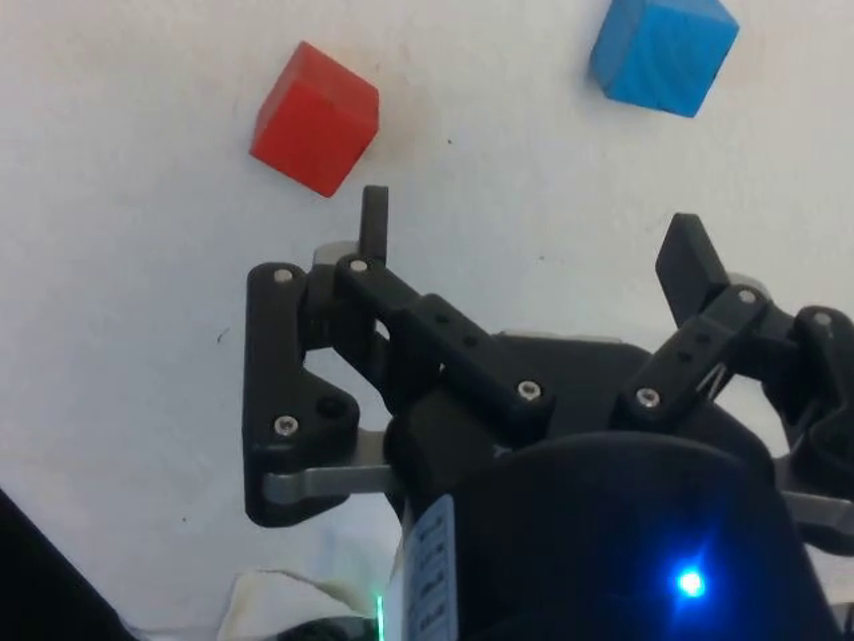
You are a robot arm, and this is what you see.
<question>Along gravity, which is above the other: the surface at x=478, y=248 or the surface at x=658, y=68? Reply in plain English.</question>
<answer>The surface at x=658, y=68 is higher.</answer>
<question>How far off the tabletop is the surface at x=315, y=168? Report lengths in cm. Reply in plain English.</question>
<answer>Its height is 4.9 cm.</answer>
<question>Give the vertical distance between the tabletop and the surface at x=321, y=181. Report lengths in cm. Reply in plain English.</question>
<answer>Its height is 4.9 cm.</answer>
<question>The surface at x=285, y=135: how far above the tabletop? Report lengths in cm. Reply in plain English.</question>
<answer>It's 5.0 cm up.</answer>
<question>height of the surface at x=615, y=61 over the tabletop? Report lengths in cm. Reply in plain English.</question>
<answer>It's 4.1 cm up.</answer>
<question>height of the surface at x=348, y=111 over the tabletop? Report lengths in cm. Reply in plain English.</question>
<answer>Its height is 4.7 cm.</answer>
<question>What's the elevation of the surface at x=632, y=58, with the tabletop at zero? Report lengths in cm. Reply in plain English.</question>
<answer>It's 5.0 cm up.</answer>
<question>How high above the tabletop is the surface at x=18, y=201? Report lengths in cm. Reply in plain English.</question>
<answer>It's 0.0 cm up.</answer>
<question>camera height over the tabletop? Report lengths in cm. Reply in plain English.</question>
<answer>The camera is at 42.9 cm.</answer>
